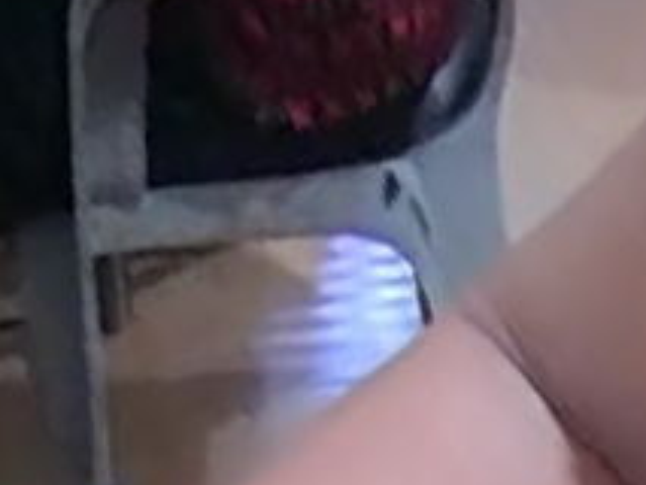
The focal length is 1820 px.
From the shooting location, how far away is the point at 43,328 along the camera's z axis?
1614 mm

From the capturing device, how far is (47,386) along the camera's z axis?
5.346 feet

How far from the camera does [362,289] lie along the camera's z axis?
1.648m

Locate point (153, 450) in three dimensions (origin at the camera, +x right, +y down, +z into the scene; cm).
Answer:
(-14.2, 17.5, 153.1)

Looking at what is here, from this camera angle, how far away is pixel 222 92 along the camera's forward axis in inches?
42.72

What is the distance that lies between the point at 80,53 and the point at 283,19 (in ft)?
0.434

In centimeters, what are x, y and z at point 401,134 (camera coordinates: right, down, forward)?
(4.9, -6.9, 117.2)

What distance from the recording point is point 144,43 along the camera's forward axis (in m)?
1.029

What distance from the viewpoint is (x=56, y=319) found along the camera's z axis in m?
1.615

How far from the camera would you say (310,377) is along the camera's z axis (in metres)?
1.626

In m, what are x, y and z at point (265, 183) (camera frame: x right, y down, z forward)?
(-0.036, -0.037, 1.138)

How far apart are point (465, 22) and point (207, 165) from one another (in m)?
0.190

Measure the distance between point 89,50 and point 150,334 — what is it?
616mm

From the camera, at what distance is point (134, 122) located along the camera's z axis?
3.491 feet

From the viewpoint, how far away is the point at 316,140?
1141 millimetres
